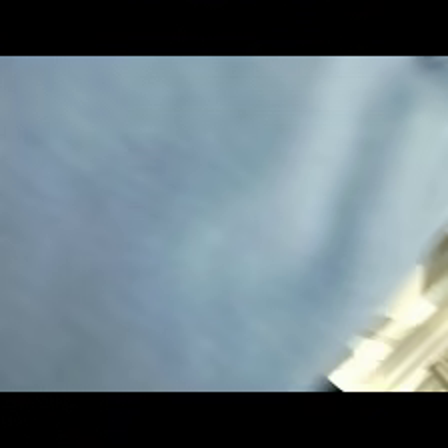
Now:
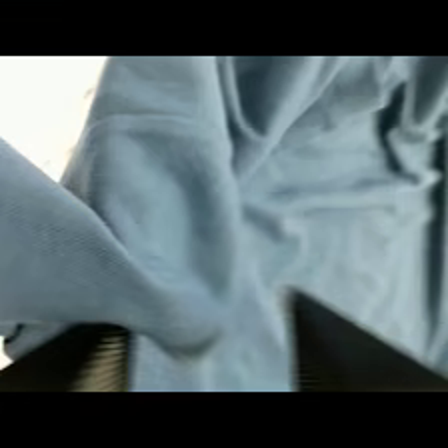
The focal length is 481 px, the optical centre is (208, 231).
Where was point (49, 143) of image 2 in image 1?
out of view
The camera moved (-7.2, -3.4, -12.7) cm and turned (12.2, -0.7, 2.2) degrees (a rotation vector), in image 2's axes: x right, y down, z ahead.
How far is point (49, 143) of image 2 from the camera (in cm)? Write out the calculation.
In image 1: out of view, so can't triangulate
Estimated depth ≈ 17.7 cm
